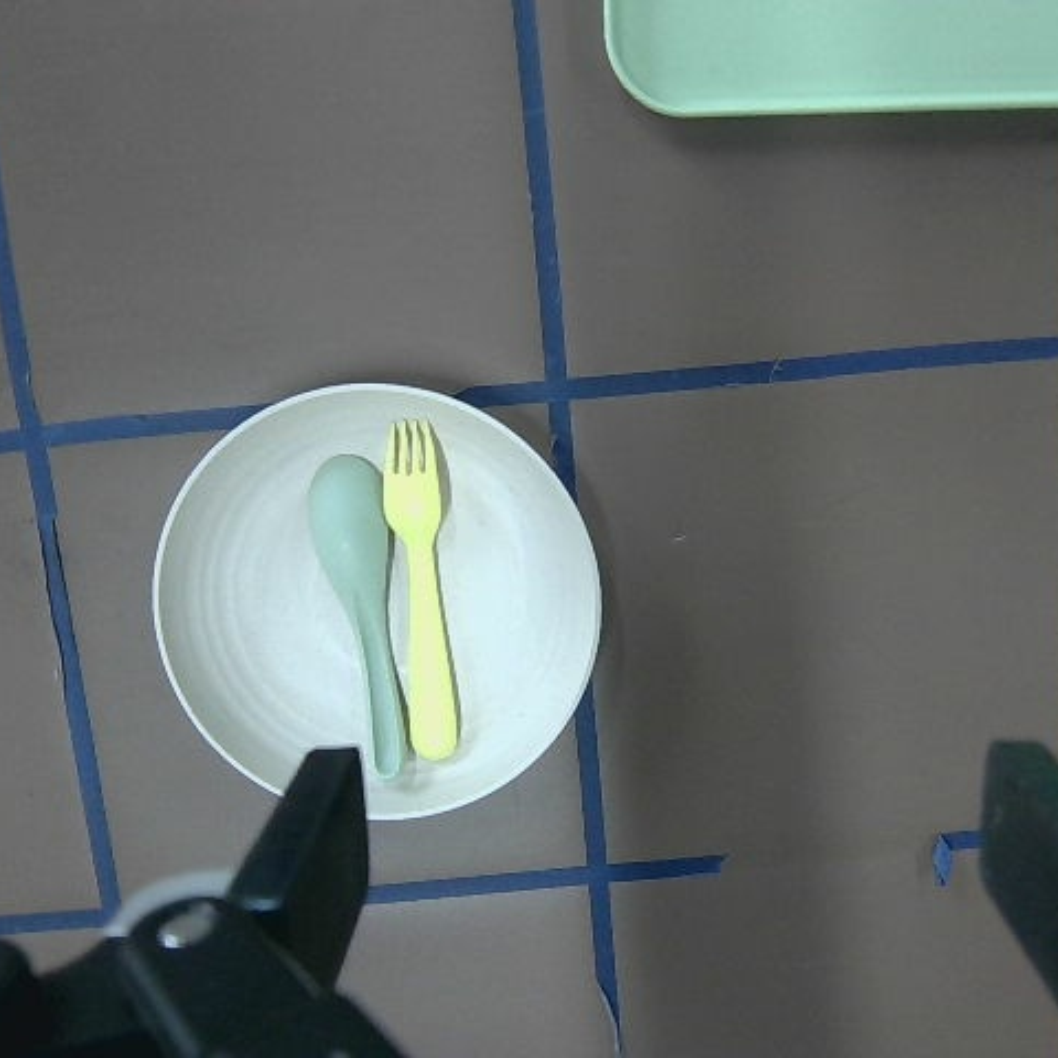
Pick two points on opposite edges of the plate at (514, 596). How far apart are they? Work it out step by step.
Actual size ~ 19.5 cm
Edges: (159, 540), (593, 657)
Size in the image = sqrt((593 - 159)**2 + (657 - 540)**2) = 449 px
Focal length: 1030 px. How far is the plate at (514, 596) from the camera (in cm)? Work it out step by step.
Distance from the camera = focal length * actual size / size in the image = 1030 * 19.5 / 449 = 44.7 cm
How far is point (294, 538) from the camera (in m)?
0.473
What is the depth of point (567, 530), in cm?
45.6
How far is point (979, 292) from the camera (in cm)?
46.3
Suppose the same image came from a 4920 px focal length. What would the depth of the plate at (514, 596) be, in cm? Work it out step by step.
Distance from the camera = focal length * actual size / size in the image = 4920 * 19.5 / 449 = 213.7 cm
